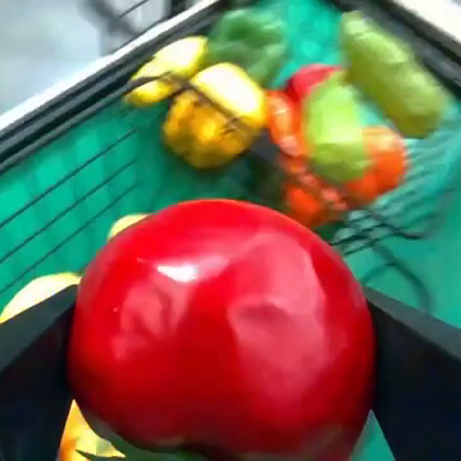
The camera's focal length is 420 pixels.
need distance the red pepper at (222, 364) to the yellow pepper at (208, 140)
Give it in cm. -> 28.7
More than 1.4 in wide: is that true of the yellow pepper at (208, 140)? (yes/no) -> Yes
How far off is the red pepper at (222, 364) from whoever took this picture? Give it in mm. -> 73
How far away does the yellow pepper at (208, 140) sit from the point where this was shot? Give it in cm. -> 34.2
